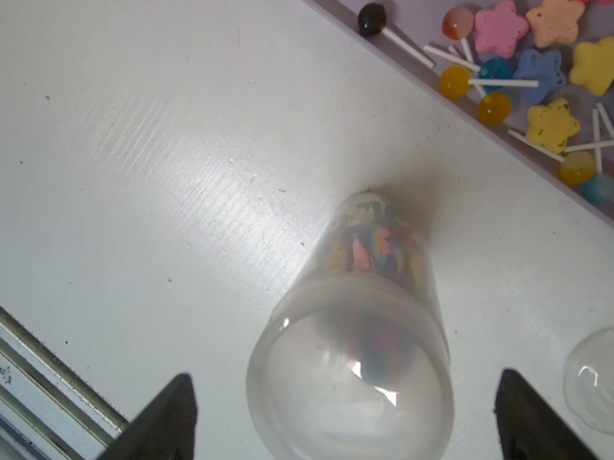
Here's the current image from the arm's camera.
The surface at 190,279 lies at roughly two hundred forty-four millimetres from the camera.
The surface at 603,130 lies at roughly one hundred seventy-three millimetres from the camera.
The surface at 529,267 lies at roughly two hundred one millimetres from the camera.
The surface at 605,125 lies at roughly one hundred seventy-one millimetres from the camera.
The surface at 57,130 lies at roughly two hundred thirty-six millimetres from the camera.
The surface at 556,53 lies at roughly one hundred sixty-one millimetres from the camera.
